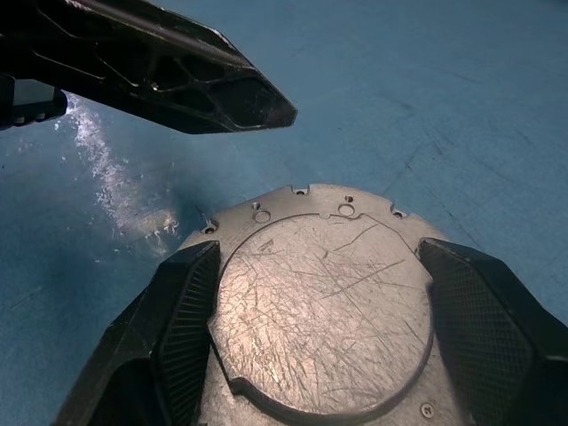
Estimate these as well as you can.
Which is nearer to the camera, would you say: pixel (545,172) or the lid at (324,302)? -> The lid at (324,302).
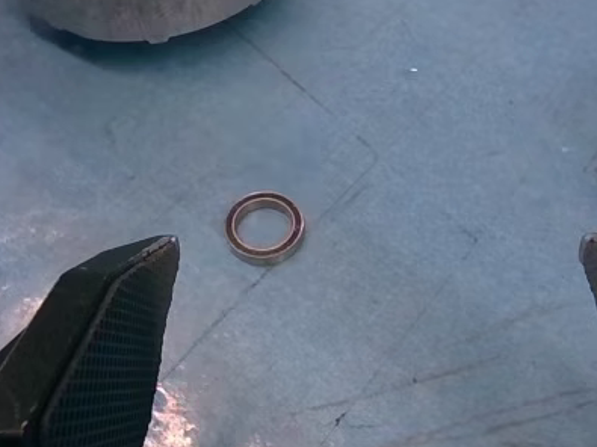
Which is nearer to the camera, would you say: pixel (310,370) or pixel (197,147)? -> Pixel (310,370).
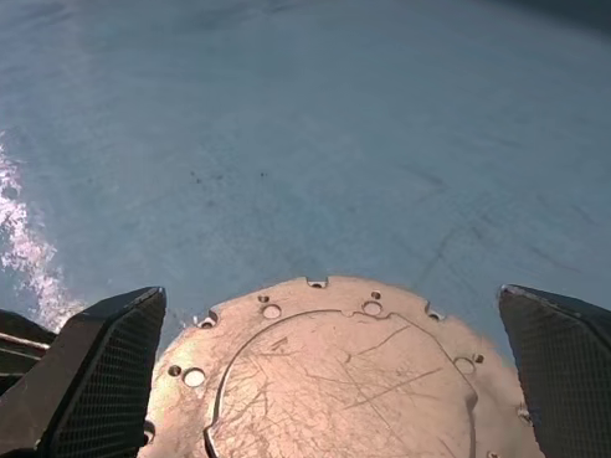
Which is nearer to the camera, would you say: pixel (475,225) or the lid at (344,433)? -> The lid at (344,433).
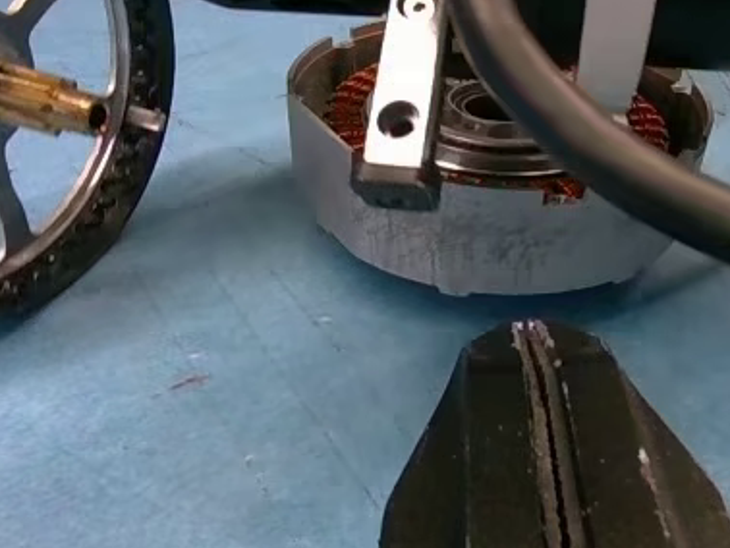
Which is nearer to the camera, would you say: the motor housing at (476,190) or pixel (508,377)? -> Pixel (508,377).
